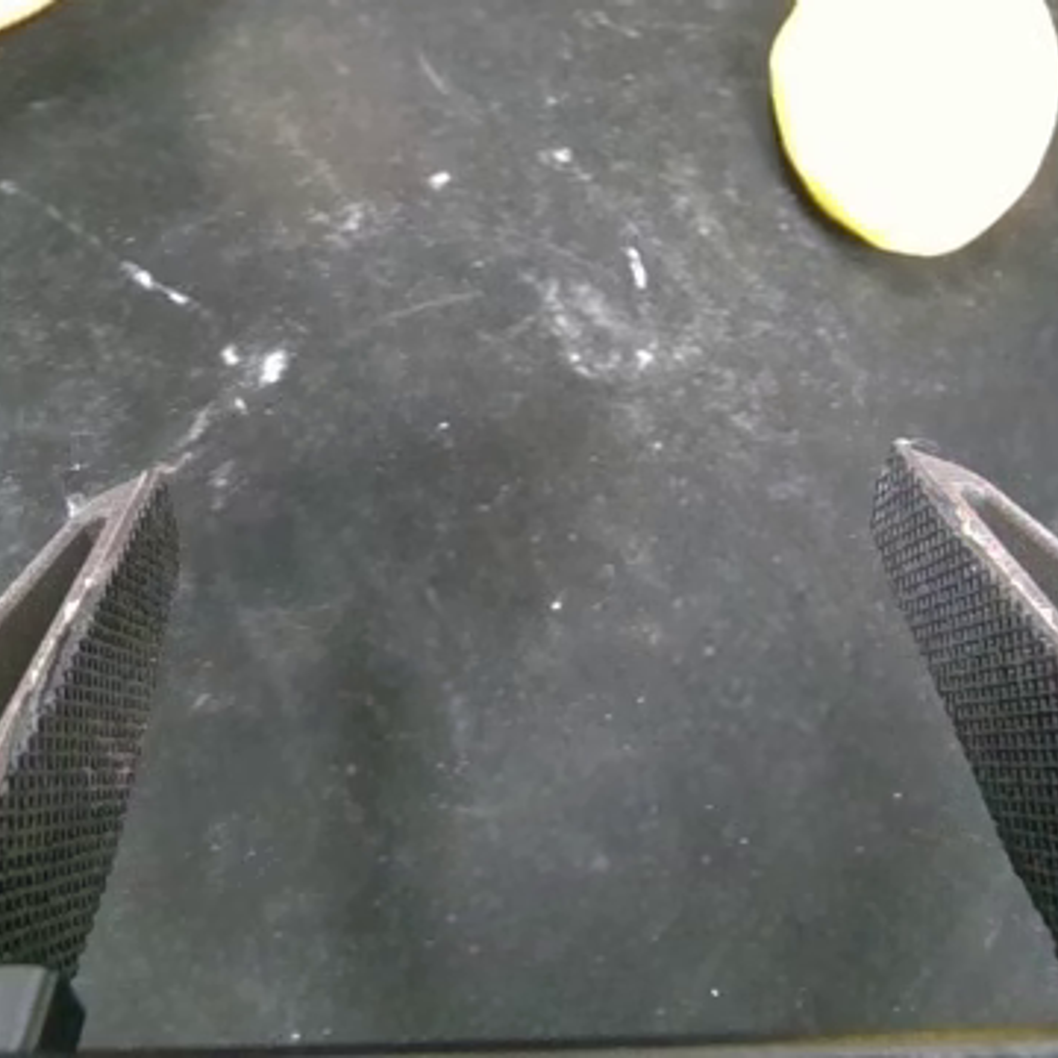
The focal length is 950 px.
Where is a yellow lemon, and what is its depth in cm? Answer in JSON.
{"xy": [915, 77], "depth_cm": 23.9}
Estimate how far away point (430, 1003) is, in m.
0.187
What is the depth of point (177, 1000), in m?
0.177
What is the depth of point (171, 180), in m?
0.221
